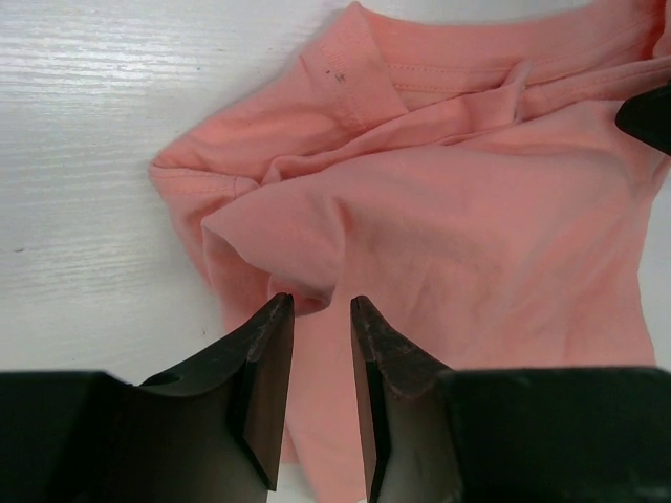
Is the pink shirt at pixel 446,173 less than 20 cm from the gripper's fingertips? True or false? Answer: true
